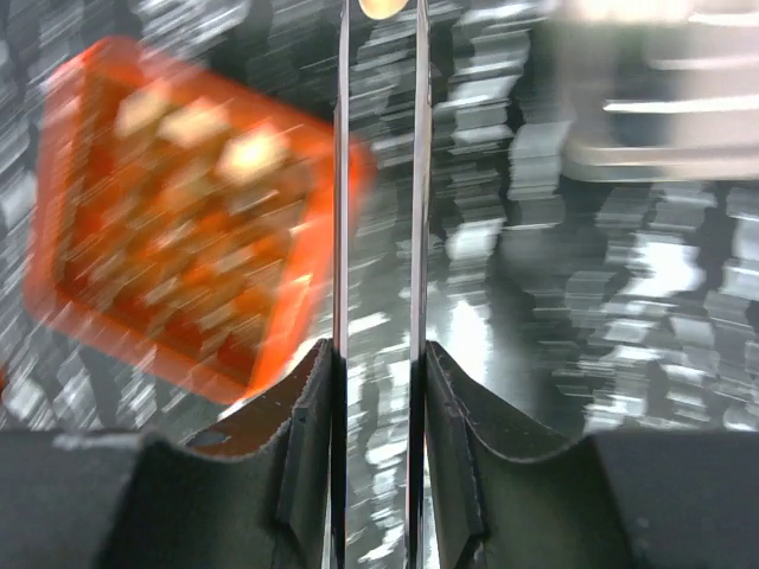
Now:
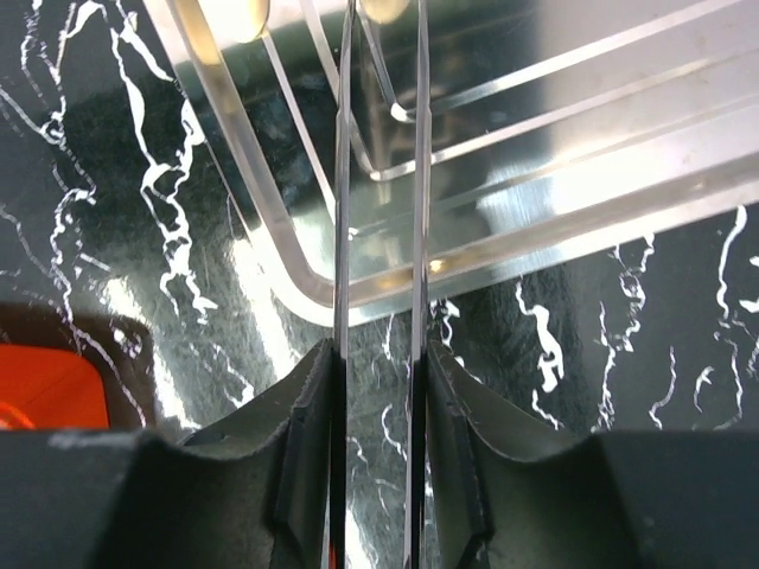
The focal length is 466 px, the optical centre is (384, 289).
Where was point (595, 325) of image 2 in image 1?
out of view
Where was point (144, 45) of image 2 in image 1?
out of view
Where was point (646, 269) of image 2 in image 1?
out of view
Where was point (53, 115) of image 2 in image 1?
out of view
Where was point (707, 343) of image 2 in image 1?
out of view
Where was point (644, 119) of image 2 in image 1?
out of view
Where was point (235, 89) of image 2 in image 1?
out of view
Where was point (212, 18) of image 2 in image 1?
out of view
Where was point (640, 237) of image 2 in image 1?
out of view
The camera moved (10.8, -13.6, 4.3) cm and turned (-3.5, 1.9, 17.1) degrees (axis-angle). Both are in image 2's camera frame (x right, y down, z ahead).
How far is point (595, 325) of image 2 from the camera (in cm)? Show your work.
Same point in image 1: out of view, so can't triangulate
Estimated depth ≈ 24.7 cm
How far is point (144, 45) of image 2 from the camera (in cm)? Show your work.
Same point in image 1: out of view, so can't triangulate
Estimated depth ≈ 21.2 cm
